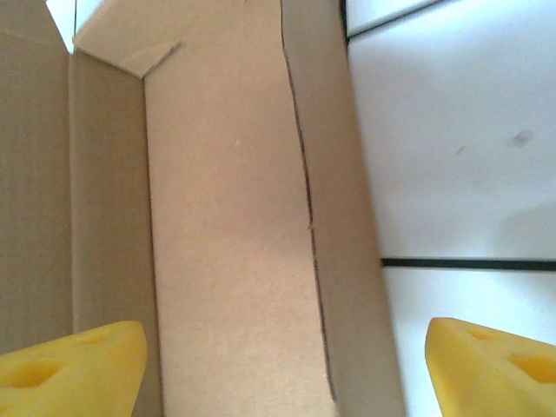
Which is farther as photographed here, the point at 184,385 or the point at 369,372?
the point at 184,385

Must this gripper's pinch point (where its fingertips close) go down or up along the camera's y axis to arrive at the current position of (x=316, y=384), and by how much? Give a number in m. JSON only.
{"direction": "down", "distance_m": 0.043}

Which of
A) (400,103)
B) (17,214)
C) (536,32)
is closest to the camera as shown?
(536,32)

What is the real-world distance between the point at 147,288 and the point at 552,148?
22.5 cm

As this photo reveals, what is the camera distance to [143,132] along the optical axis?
250 mm

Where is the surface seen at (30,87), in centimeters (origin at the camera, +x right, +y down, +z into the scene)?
(-14.3, -7.2, 19.6)

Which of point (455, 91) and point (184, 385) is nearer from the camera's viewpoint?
point (455, 91)

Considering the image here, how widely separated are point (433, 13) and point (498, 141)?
57 millimetres

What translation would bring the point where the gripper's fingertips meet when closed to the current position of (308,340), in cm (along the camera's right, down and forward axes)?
(1.2, 2.5, 6.5)

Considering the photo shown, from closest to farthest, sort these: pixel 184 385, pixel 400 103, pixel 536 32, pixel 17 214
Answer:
pixel 536 32
pixel 400 103
pixel 17 214
pixel 184 385

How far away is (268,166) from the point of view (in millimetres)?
179

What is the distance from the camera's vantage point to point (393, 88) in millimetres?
140

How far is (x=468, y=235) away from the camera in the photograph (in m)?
0.121

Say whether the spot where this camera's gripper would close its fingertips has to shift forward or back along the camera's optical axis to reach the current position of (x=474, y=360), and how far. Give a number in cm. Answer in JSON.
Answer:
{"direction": "back", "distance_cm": 2.2}

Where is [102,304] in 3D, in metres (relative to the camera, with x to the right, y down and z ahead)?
(-0.106, 0.056, 0.206)

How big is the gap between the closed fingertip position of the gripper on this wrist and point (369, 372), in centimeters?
5.5

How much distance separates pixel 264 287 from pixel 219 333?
0.144 ft

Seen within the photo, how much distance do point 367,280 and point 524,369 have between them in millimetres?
68

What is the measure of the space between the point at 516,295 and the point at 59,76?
26.0 centimetres

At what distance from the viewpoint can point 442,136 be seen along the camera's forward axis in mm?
128

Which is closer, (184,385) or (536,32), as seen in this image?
(536,32)

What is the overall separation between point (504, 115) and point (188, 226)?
0.566ft

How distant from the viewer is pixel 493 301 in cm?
11.5

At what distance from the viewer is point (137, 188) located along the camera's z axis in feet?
0.780

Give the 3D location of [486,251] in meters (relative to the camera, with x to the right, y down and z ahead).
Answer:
(0.072, 0.014, 0.117)

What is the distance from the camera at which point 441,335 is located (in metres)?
0.085

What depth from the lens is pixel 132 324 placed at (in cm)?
8.8
